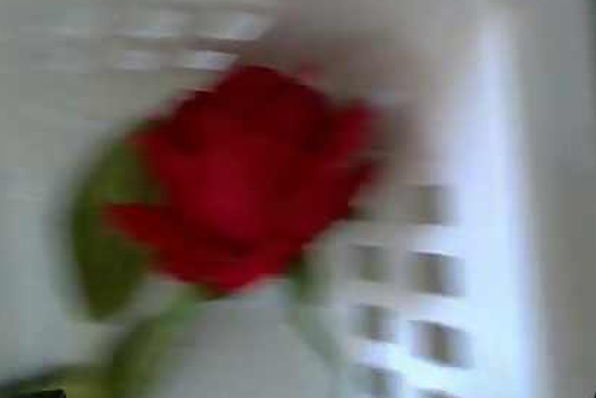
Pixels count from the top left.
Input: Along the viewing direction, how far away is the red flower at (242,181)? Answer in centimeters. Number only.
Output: 16.9
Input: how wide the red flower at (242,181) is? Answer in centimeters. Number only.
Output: 7.5
